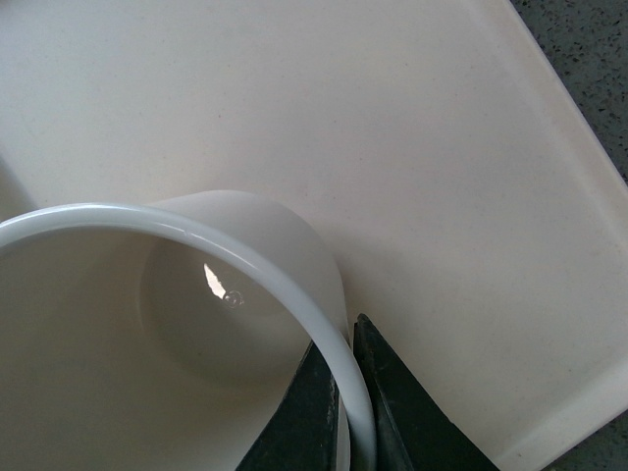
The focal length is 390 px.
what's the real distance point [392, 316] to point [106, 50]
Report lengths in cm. 16
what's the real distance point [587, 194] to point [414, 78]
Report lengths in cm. 9
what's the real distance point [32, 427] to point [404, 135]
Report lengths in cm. 16
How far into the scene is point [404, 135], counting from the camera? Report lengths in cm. 17
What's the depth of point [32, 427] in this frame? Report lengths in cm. 10
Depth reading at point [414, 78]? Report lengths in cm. 17
